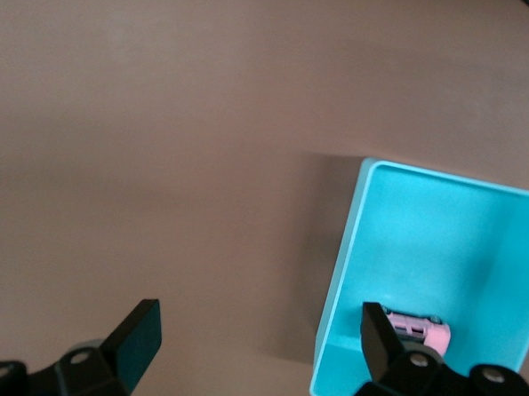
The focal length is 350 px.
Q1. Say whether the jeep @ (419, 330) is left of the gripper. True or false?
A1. false

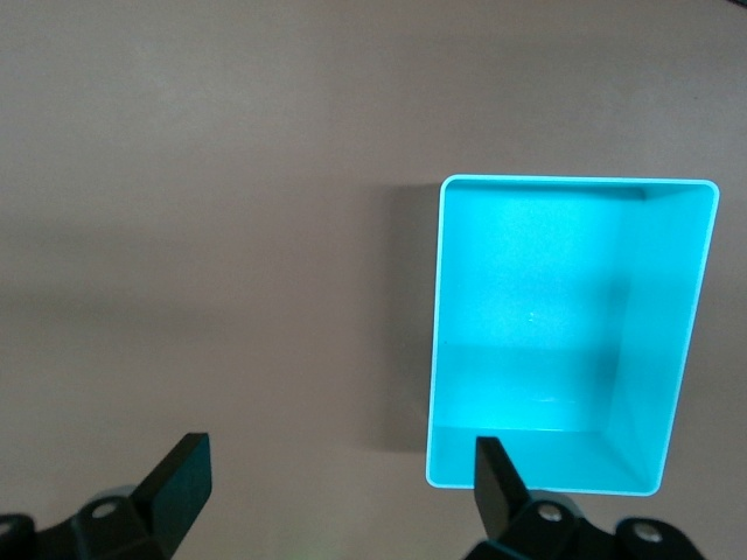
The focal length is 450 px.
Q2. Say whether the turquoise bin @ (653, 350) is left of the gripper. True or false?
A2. false

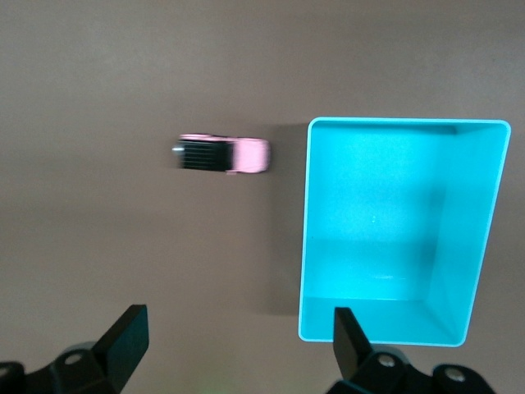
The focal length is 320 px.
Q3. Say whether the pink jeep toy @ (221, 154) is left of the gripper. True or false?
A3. true

